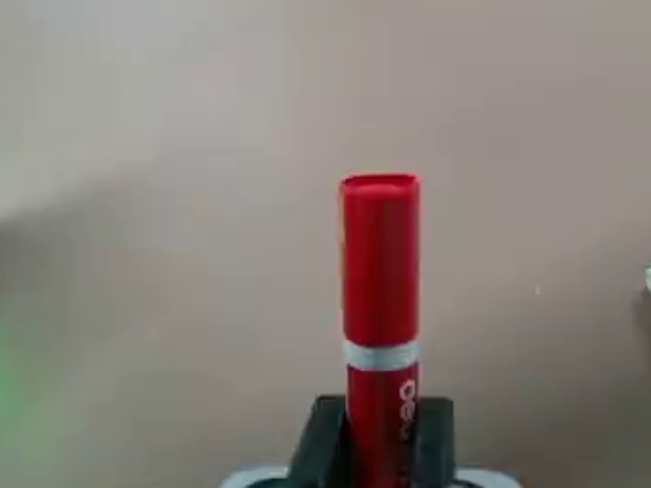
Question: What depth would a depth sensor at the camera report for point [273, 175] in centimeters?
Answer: 53.5cm

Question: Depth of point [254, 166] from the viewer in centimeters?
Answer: 54.9cm

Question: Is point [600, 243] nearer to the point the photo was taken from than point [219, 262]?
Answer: Yep

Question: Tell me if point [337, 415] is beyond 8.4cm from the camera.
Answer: Yep

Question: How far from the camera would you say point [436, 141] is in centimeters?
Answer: 50.7cm

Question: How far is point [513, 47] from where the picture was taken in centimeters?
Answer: 55.4cm

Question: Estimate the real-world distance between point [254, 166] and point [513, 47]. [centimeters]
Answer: 21.7cm

